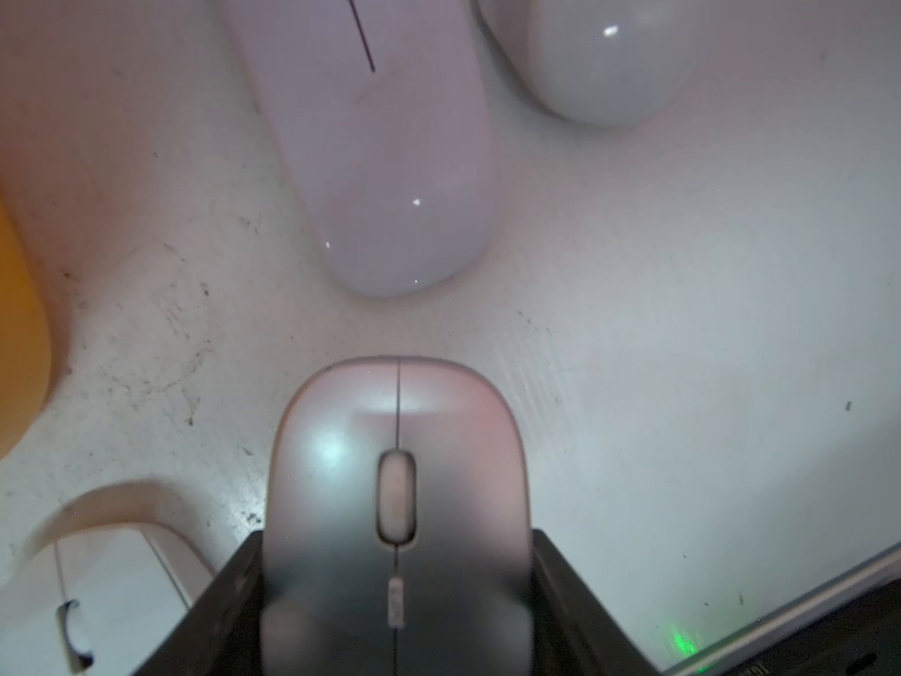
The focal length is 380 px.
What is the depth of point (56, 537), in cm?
12.5
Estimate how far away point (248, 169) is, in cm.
11.3
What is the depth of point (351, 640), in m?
0.07
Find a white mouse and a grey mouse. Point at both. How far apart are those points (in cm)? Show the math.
White mouse: at (362, 71), depth ≈ 9.4 cm
Grey mouse: at (396, 533), depth ≈ 7.6 cm
Gap in the image plane ≈ 9.9 cm
Depth gap = 9.4 − 7.6 = 1.8 cm
Total distance = √(gap in the image plane² + depth gap²) = √(9.9² + 1.8²) = 10.1 cm
